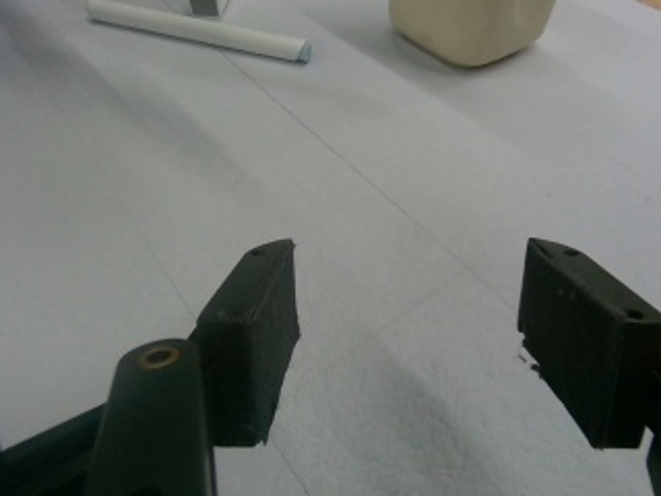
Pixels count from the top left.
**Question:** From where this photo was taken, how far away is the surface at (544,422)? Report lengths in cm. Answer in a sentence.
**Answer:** The distance between the lens and the surface at (544,422) is 13.4cm.

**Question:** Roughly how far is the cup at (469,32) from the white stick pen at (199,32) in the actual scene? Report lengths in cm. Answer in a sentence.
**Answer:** The straight-line distance between the cup at (469,32) and the white stick pen at (199,32) is 15.8cm.

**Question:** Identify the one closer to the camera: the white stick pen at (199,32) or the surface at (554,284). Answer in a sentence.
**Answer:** Comparing the white stick pen at (199,32) with the surface at (554,284), the nearer to the camera is the surface at (554,284).

